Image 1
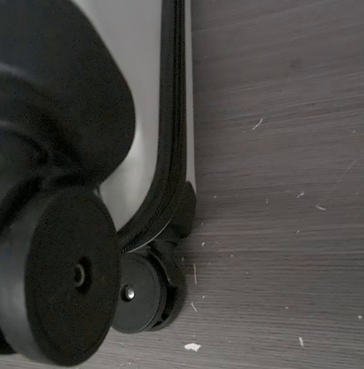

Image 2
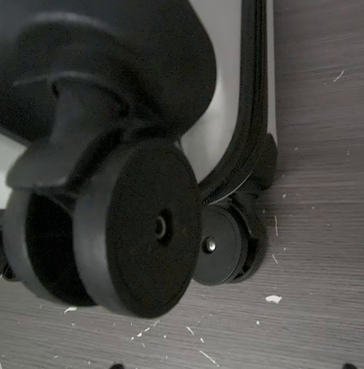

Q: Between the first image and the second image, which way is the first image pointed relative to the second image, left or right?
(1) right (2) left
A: 1
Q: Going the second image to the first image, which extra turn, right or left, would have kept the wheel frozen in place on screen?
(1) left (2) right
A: 1
